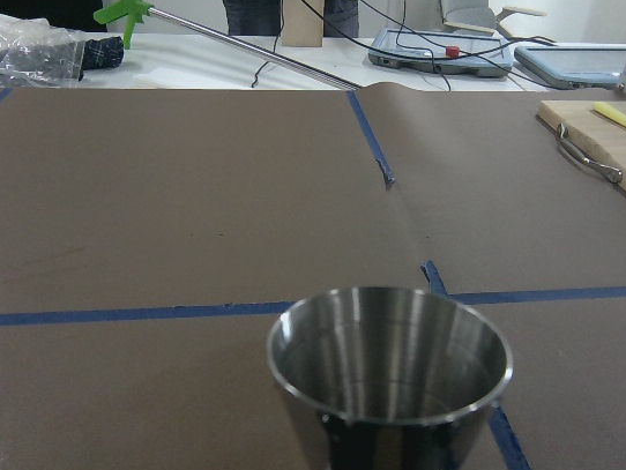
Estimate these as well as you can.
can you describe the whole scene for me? a shiny metal cup is up close in front of a table covered in brown paper, with strips of blue tape running across it. a wooden board with a metal handle is off to the right. behind that is a white surface with cables, clear plastic, a metal pole with a green end and some pale blue and grey items, and part of a person in dark clothes.
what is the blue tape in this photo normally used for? it's normally used for holding things in place or marking off areas on a surface.
please estimate depth for point (253, 467)
[centimeters] Format: JSON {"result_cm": 24.6}
I need to know which of the point at pixel (389, 386) and point (61, 134) is farther from the camera. Format: JSON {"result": "point (61, 134)"}
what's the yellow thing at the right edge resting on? it's resting on a wooden board with a metal handle.
